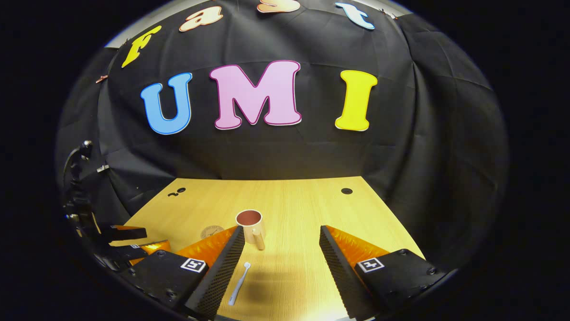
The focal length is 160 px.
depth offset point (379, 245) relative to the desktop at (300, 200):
-27.2 cm
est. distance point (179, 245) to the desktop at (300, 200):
49.6 cm
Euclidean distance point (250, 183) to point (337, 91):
62.3 cm
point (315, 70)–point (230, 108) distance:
38.6 cm
